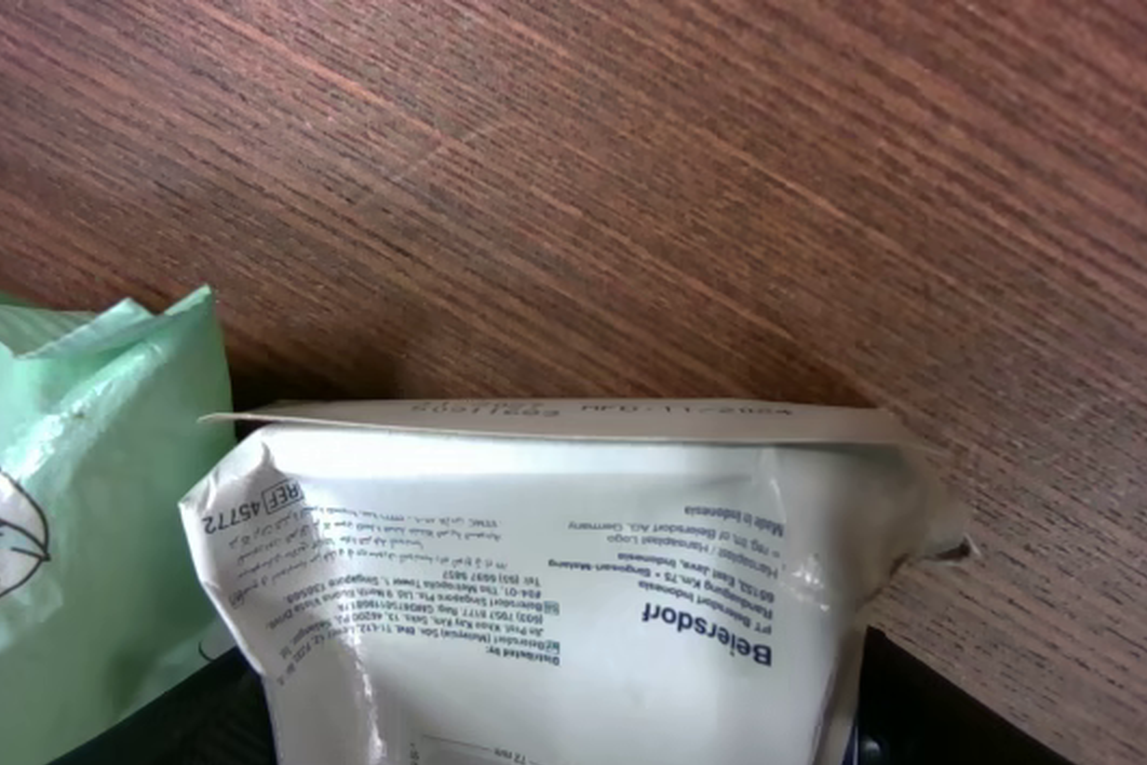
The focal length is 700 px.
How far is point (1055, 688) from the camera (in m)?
0.10
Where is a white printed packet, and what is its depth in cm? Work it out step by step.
Position in the image: (543, 586)
Opposite edges: (206, 588), (880, 588)
Size in the image = 880 - 206 = 674 px
Actual size ≈ 6.7 cm
Depth = focal length · actual size / size in the image = 700 · 6.7 / 674 = 7.0 cm
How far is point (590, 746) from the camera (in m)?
0.08
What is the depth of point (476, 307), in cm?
9.1
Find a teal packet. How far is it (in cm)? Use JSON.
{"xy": [52, 450], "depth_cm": 6.4}
